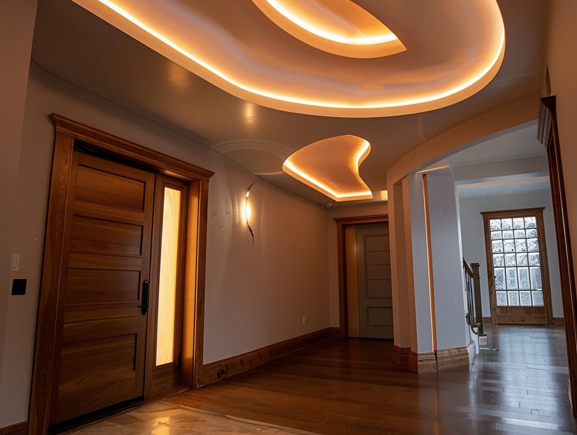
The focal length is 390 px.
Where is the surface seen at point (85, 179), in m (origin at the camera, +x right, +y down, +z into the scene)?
(-1.62, -0.30, 3.16)

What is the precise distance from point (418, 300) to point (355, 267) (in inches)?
111

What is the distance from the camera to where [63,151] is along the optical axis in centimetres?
286

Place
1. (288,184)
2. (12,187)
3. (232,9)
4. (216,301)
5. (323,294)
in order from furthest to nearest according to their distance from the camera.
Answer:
(323,294) → (288,184) → (216,301) → (232,9) → (12,187)

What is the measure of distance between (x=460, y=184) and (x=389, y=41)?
12.3 feet

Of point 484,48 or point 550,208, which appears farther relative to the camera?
point 550,208

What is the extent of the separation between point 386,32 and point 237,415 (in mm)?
3150

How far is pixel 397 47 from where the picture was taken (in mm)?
2840

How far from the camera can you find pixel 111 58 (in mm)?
2611

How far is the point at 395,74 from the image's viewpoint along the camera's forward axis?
127 inches

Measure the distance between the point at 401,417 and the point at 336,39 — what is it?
2919 millimetres

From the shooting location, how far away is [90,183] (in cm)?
320

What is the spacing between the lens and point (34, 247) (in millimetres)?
2646

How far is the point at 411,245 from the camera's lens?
15.7ft

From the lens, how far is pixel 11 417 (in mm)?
2427

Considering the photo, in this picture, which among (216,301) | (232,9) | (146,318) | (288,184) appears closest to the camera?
(232,9)

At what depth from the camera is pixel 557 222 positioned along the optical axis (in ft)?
9.34

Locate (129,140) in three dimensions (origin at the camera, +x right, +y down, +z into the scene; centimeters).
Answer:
(-137, -66, 340)

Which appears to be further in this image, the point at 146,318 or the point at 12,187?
the point at 146,318

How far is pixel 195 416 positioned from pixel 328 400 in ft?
3.87

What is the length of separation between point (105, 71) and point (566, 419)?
425 centimetres

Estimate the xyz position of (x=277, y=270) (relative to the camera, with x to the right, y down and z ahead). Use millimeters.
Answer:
(-156, 771, 5740)

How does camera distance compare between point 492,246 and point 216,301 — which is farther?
point 492,246
